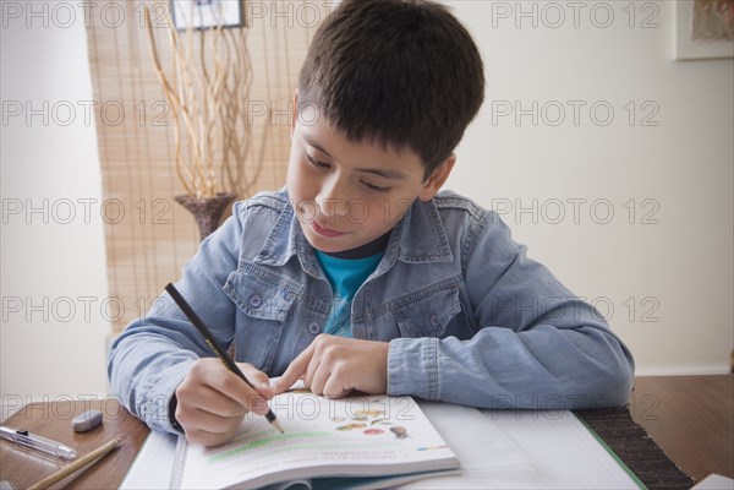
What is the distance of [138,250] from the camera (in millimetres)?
2527

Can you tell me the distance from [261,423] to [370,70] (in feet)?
1.48

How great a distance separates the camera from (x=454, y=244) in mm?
1005

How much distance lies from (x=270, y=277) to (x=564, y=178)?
1785 millimetres

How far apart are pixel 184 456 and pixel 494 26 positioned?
7.05ft

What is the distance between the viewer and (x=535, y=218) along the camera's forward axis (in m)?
2.55

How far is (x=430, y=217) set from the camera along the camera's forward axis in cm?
103

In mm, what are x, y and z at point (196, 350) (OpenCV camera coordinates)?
(-240, 149, 936)

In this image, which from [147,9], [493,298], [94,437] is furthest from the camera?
[147,9]

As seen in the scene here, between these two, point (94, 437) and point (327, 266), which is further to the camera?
point (327, 266)

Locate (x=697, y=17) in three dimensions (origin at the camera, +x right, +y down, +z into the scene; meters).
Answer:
(1.18, -0.81, 2.38)

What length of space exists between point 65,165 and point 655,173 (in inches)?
86.1

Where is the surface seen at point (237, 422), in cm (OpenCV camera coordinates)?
(-13, 18, 66)

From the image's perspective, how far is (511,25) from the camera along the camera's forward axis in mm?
2436

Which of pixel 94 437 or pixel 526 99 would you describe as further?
pixel 526 99

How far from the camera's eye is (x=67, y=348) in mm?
2543

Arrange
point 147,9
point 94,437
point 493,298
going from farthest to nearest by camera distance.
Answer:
point 147,9
point 493,298
point 94,437

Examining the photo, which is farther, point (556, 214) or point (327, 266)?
point (556, 214)

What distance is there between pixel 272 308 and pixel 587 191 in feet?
6.03

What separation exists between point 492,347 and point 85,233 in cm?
210

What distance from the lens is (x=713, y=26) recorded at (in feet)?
7.82

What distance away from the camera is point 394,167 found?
861 mm

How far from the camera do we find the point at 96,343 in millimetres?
2557
